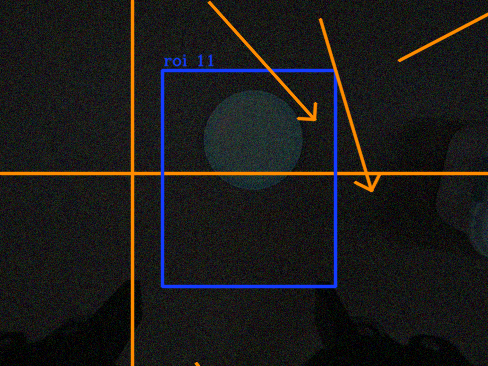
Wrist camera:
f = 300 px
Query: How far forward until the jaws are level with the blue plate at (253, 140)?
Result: Roughly 41.4 centimetres
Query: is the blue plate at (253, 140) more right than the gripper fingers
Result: Yes
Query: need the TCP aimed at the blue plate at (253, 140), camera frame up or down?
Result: Up
